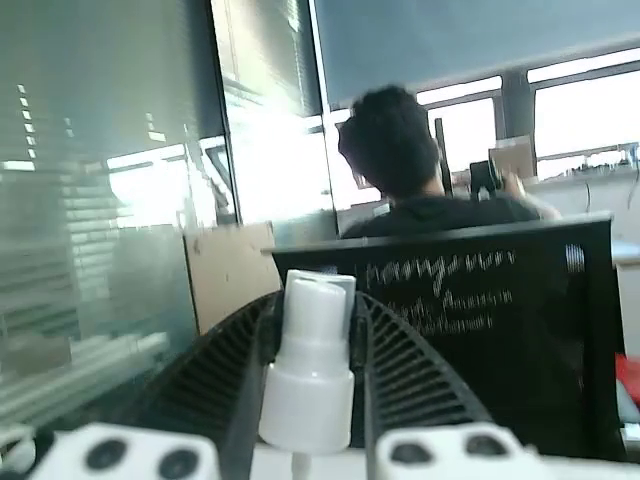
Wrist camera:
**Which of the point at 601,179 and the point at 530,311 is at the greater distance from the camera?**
point at 601,179

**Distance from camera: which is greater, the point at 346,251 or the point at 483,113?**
point at 483,113

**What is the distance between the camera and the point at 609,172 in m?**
1.99

